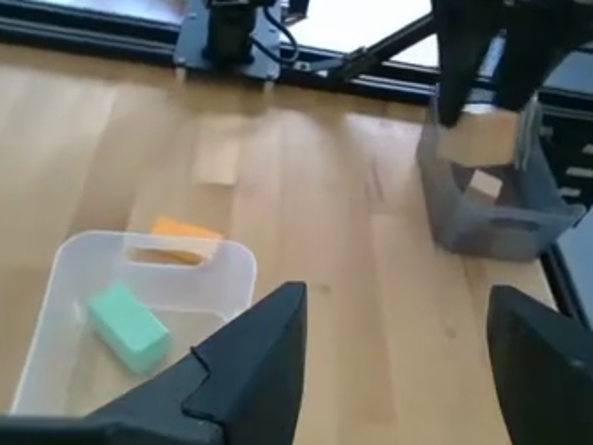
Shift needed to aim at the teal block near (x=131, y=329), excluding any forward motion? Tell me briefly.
Move the gripper 6.5 inches left and 6.7 inches down.
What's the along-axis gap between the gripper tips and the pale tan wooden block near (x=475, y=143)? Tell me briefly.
I'd say 8.2 inches.
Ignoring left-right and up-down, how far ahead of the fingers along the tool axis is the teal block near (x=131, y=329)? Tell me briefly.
The teal block near (x=131, y=329): 10.5 inches.
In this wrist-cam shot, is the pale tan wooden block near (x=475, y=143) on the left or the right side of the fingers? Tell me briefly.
Should be right.
